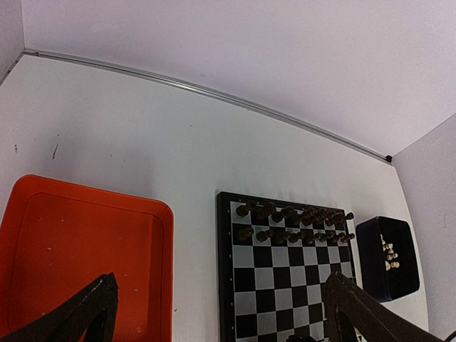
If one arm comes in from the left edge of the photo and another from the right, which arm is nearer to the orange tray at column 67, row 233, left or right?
Left
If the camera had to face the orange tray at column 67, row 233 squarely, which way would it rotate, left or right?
Left
